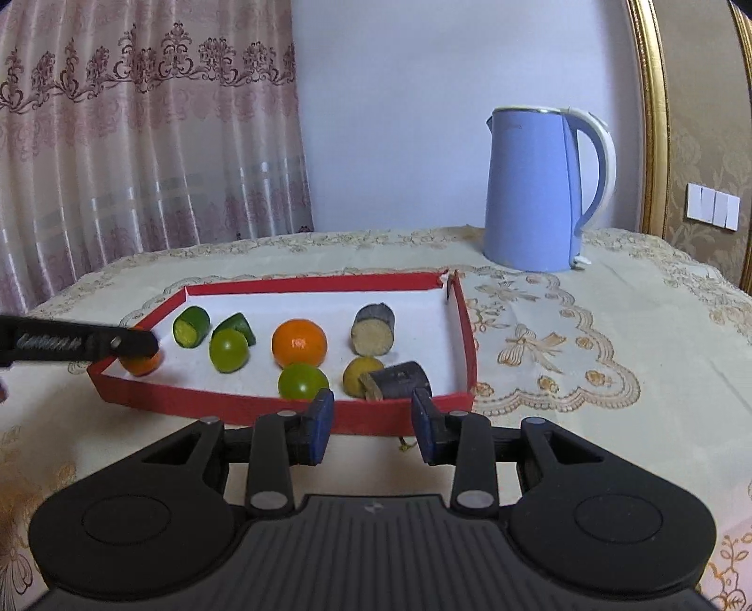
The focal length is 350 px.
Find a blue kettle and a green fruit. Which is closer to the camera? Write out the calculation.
Blue kettle: at (536, 221), depth: about 42.4 cm
Green fruit: at (301, 380), depth: about 21.2 cm
Depths: 21.2 < 42.4
Answer: green fruit
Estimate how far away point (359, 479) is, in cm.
18.1
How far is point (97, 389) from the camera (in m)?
0.236
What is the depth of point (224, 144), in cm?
106.1
